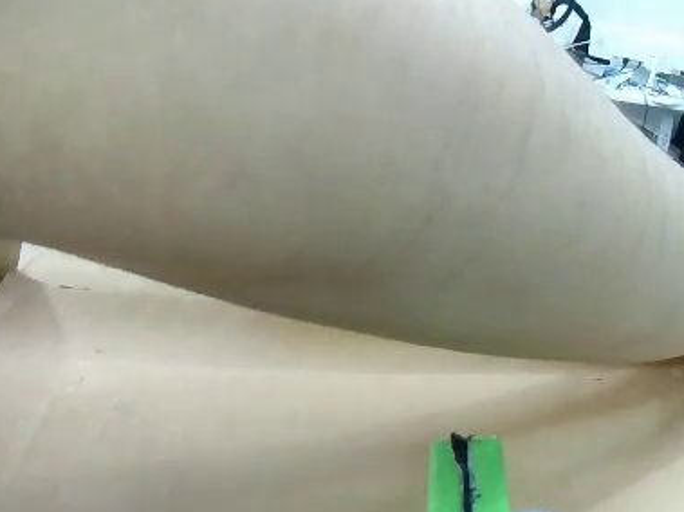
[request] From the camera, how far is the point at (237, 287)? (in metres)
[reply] It's roughly 0.122 m from the lens.
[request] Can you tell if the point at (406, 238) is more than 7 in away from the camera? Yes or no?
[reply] No
